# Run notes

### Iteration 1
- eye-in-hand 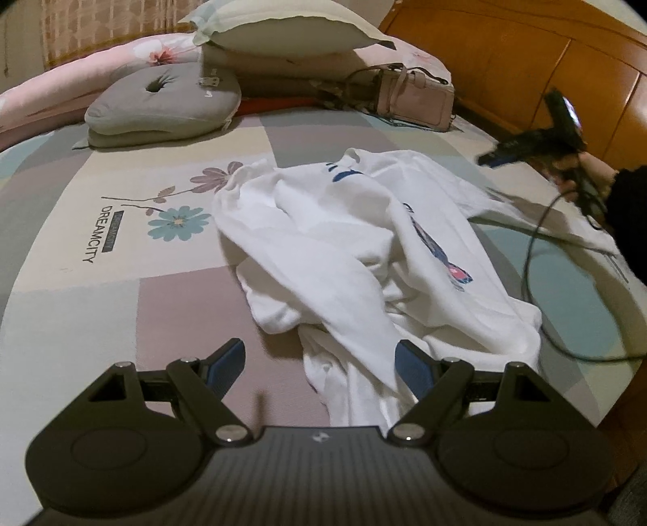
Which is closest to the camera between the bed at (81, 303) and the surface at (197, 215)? the bed at (81, 303)

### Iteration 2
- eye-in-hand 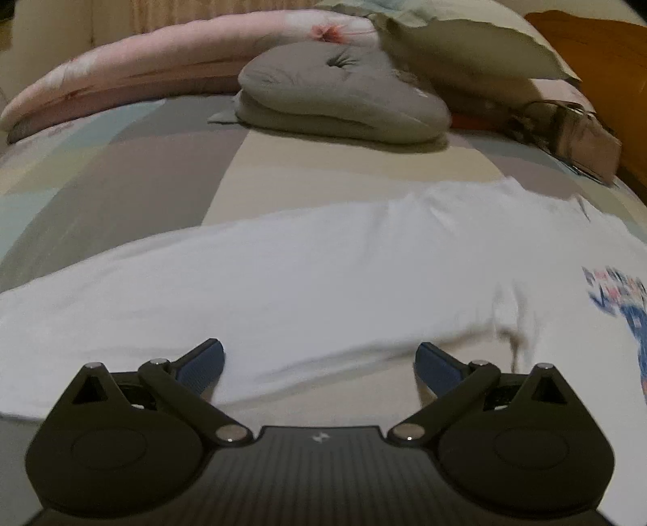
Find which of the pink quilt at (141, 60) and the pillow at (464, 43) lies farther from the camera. the pink quilt
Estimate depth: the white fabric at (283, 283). 0.173 meters
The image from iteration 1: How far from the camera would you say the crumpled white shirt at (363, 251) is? 0.211 meters
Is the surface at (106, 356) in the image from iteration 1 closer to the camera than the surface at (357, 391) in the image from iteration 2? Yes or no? no
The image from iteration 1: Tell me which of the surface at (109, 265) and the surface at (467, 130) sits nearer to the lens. the surface at (109, 265)
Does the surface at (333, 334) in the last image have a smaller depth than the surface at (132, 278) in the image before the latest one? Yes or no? yes
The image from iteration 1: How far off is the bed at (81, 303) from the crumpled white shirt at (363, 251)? 0.252 meters
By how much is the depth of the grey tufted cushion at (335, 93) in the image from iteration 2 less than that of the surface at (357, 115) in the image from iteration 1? 0.332 meters
